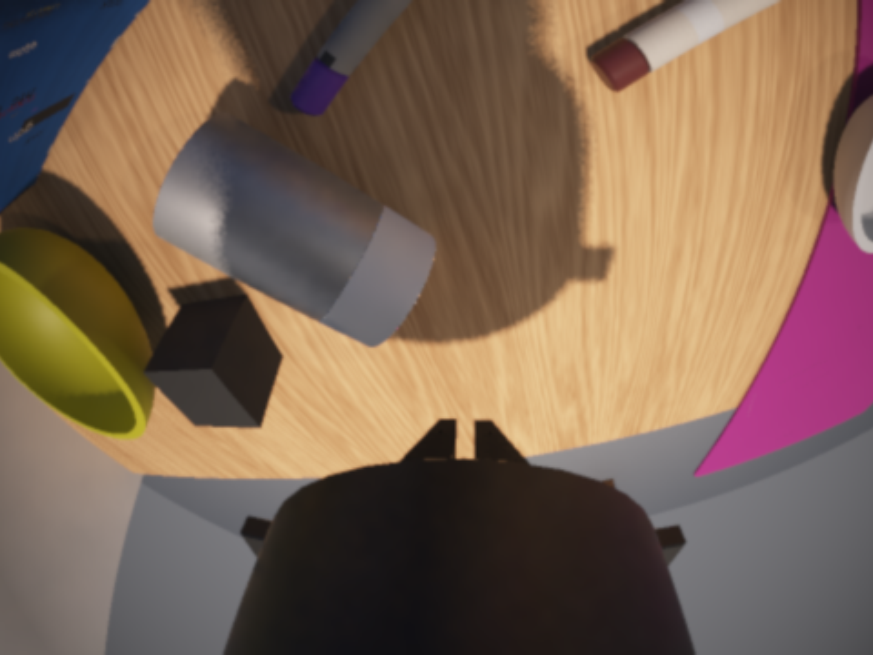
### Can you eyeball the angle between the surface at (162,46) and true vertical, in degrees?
90 degrees

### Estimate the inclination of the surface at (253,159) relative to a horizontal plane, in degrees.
70 degrees

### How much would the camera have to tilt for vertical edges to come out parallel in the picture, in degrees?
44 degrees

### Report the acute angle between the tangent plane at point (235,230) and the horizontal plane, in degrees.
18 degrees

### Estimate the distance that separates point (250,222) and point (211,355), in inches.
2 inches

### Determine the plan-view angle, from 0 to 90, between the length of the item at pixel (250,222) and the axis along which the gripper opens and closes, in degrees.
39 degrees

